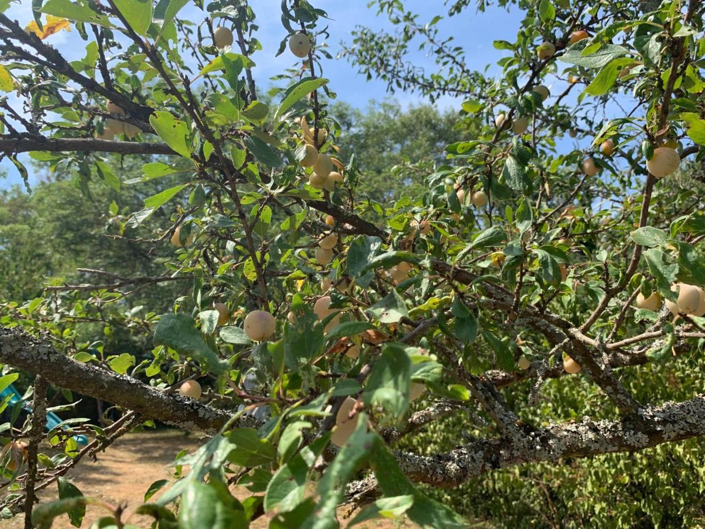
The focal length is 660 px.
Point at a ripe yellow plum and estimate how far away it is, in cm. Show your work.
Position in the image: (345, 422)
Edge pixels: (338, 445), (352, 398)
Apparent size = sqrt((352 - 338)^2 + (445 - 398)^2) = 49 px
Physical size: about 2.8 cm
Distance = focal length * physical size / apparent size = 660 * 2.8 / 49 = 37.7 cm
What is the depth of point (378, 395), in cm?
27.4
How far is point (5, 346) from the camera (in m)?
0.461
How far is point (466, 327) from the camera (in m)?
0.419
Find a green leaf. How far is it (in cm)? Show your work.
Position in the image: (293, 478)
Edge pixels: (268, 511), (325, 435)
Apparent size = sqrt((325 - 268)^2 + (511 - 435)^2) = 95 px
Physical size: about 3.9 cm
Distance = focal length * physical size / apparent size = 660 * 3.9 / 95 = 27.1 cm
